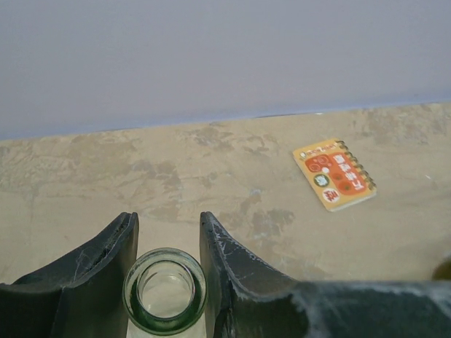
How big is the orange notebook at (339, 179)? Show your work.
Real size ≈ 10.7 cm
Endpoints: (317, 142), (354, 203)
Apparent size = √((354 − 317)² + (203 − 142)²) = 71 px
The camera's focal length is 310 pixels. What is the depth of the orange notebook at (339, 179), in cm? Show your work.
Distance = focal length × real size ÷ apparent size = 310 × 10.7 ÷ 71 = 46.7 cm
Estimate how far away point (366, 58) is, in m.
0.459
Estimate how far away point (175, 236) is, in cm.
43.0
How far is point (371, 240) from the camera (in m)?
0.414
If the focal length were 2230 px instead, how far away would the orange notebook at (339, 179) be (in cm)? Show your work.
Distance = focal length × real size ÷ apparent size = 2230 × 10.7 ÷ 71 = 336.1 cm
